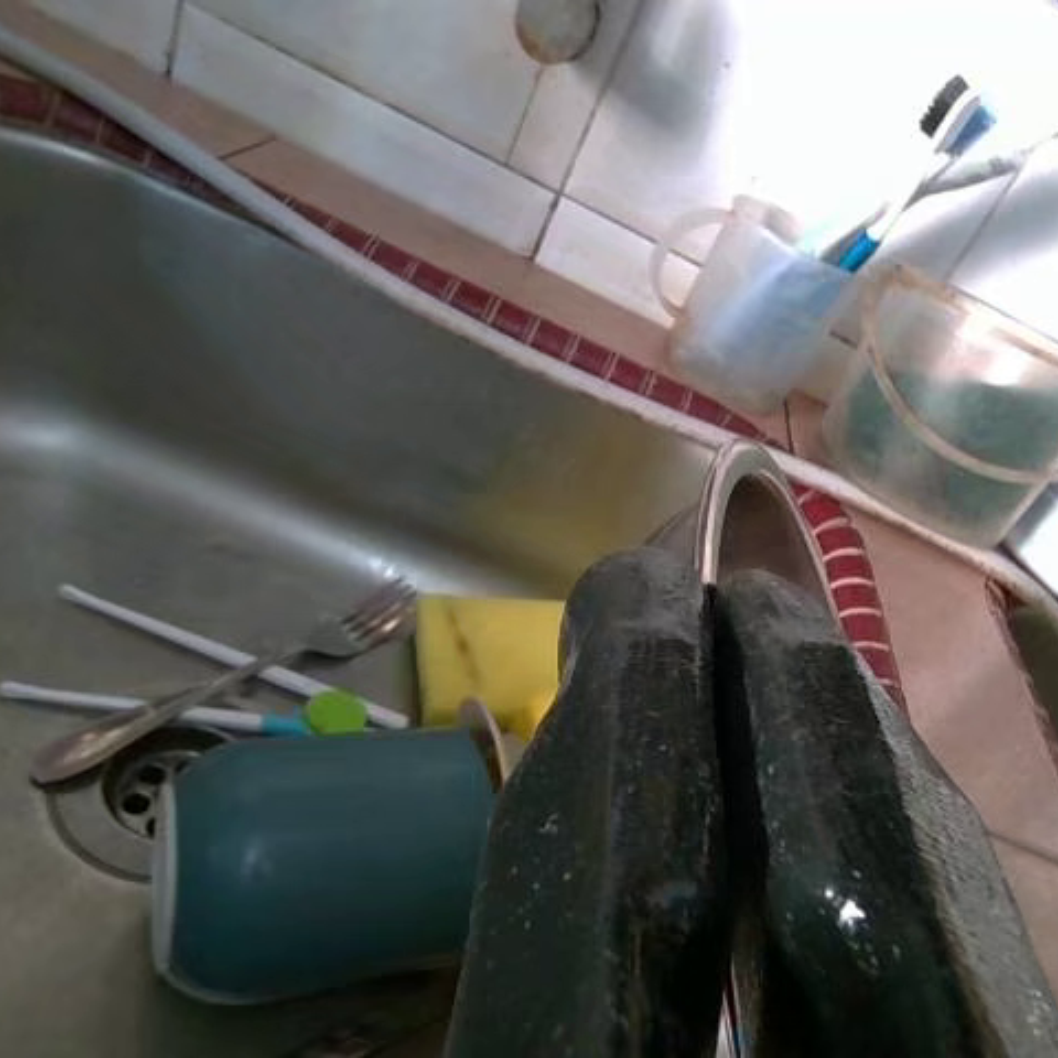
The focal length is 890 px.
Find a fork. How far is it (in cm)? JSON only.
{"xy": [336, 638], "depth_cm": 41.1}
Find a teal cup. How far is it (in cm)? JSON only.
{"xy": [316, 860], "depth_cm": 26.0}
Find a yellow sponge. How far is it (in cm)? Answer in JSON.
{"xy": [483, 649], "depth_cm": 40.6}
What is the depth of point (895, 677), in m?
0.30
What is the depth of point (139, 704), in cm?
34.7
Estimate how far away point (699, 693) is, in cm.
6.9
